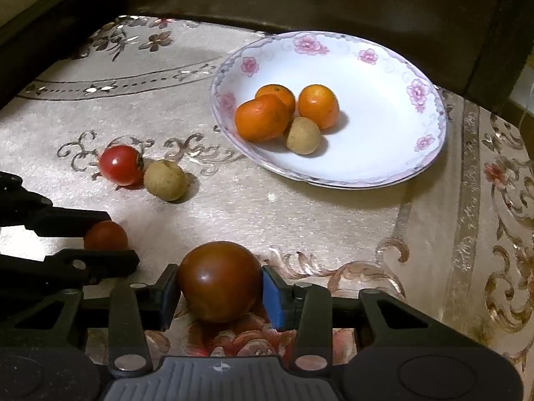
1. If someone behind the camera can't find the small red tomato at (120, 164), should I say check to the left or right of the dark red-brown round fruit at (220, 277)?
left
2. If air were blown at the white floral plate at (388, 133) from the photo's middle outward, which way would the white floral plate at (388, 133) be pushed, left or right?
right
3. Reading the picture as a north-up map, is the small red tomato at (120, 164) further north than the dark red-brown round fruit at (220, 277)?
yes
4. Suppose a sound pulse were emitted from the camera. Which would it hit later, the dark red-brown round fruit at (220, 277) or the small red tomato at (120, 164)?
the small red tomato
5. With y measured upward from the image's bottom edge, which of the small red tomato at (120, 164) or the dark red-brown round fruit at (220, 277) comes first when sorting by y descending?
the small red tomato
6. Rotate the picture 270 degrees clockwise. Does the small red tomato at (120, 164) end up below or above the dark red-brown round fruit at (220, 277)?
below
